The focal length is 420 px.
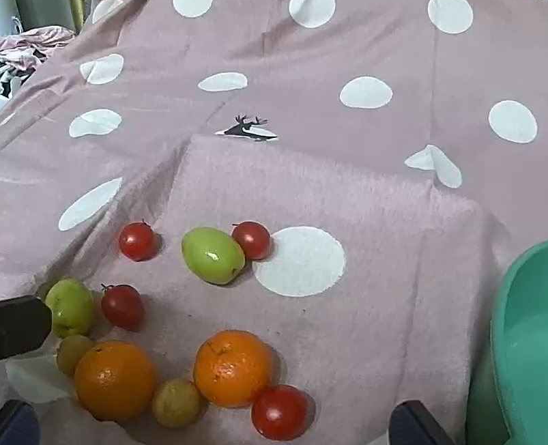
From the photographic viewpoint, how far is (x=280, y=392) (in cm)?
20.2

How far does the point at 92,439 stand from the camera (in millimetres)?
168

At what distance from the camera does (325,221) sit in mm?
339

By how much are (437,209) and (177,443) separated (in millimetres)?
259

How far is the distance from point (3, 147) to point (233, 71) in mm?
343

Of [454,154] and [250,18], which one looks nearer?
[454,154]

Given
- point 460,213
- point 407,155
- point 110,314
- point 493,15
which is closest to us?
point 110,314

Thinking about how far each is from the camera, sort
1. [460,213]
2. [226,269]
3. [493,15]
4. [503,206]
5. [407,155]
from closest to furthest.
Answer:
[226,269]
[460,213]
[503,206]
[407,155]
[493,15]

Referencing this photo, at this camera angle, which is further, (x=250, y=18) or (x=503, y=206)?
(x=250, y=18)

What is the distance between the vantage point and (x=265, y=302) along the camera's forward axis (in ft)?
0.92

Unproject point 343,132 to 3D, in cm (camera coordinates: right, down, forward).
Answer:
(7.9, -10.2, 46.0)

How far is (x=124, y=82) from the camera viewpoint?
58.4cm

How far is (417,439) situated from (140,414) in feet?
0.56

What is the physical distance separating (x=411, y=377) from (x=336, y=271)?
10.6cm

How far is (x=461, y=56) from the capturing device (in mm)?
508

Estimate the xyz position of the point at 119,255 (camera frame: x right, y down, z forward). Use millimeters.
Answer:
(-121, 24, 311)

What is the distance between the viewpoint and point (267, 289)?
28.9 centimetres

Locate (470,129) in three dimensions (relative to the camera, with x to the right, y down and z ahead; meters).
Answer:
(0.246, -0.122, 0.475)

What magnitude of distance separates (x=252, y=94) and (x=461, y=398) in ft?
1.51

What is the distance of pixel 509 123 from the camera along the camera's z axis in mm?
474

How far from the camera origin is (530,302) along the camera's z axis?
22.9 centimetres

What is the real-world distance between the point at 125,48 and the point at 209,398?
0.59m

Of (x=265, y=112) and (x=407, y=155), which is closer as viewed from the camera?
(x=407, y=155)
